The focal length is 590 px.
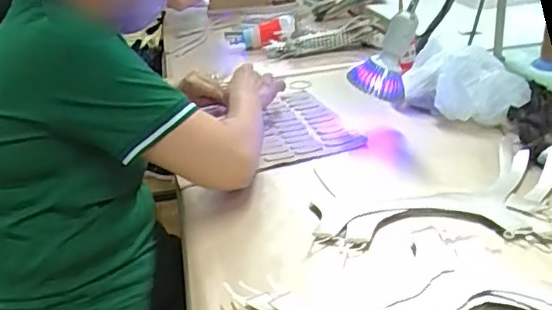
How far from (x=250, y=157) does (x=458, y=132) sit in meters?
0.318

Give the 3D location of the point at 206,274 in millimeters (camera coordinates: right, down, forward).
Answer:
(-71, 123, 607)

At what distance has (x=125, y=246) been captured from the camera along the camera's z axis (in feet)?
2.530

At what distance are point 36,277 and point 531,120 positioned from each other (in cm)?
64.6

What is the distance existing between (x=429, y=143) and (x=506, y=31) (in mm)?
325

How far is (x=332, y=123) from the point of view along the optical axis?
2.892ft

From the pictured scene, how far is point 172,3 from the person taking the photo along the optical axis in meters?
1.504

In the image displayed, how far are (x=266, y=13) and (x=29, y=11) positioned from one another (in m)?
0.825

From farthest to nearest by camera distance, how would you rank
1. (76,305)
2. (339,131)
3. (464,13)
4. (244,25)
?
(244,25), (464,13), (339,131), (76,305)

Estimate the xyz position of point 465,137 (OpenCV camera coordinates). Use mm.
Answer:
(260, -23, 813)

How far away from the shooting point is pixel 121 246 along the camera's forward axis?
2.515 ft

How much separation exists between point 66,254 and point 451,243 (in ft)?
1.496

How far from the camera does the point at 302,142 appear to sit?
0.844 meters

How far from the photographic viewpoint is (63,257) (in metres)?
0.723

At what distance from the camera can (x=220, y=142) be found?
0.690 meters

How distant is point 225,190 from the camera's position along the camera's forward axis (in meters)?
0.730

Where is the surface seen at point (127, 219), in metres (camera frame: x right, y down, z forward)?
(-0.196, 0.085, 0.778)

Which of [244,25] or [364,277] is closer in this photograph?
[364,277]

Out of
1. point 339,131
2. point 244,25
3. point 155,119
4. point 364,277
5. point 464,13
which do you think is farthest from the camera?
point 244,25

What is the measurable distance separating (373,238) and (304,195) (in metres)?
0.127

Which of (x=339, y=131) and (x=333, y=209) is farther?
(x=339, y=131)

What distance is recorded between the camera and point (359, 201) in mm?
680

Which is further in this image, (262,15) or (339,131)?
(262,15)
